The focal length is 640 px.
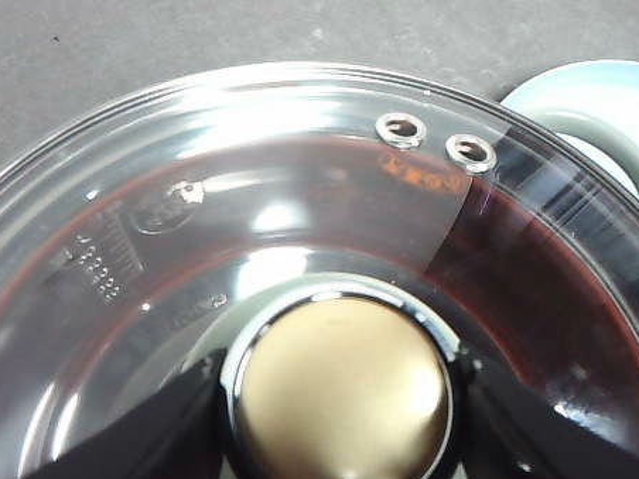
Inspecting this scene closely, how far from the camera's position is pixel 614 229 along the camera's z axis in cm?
19.9

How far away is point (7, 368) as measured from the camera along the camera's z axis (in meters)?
0.20

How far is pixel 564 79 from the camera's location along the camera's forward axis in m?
0.38

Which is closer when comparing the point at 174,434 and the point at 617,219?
the point at 174,434

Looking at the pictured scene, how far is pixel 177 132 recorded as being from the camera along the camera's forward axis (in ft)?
0.68

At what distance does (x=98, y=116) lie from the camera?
0.20 metres

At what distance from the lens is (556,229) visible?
20.4 cm

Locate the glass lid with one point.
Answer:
(304, 266)

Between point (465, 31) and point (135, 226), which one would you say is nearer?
point (135, 226)

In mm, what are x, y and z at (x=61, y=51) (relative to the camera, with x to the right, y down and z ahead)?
(-154, -112, 391)

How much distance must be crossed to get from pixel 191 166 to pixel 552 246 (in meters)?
0.12

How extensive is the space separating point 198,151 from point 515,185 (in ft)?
0.34

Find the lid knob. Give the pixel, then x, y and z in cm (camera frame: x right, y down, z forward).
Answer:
[341,401], at (0.4, 2.8, 11.0)

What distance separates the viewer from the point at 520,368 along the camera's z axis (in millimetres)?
210

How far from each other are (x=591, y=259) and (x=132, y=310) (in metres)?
0.15

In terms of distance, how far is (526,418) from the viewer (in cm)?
10.1

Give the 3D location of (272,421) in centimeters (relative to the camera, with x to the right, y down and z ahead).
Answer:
(-0.8, 3.1, 10.9)

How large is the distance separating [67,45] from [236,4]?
107mm
